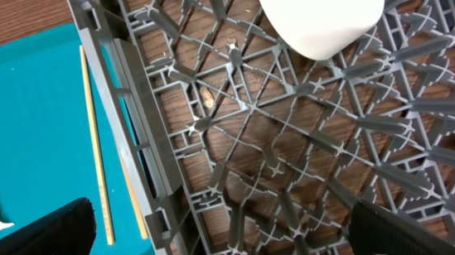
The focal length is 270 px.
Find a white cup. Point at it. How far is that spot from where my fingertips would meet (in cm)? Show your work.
Where the fingertips would meet: pixel (221, 213), depth ~ 9.5 cm
White cup: pixel (319, 3), depth ~ 18.0 cm
Forward = object depth - fingertip depth = 18.0 - 9.5 = 8.5 cm
Right of the fingertips ~ 6.6 cm
Down from the fingertips ~ -10.9 cm
Straight-line distance = sqrt(forward**2 + right**2 + down**2) = sqrt(8.5**2 + 6.6**2 + (-10.9)**2) = 15.3 cm
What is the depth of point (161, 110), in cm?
29.9
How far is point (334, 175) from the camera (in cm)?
28.0
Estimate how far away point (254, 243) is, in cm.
29.6
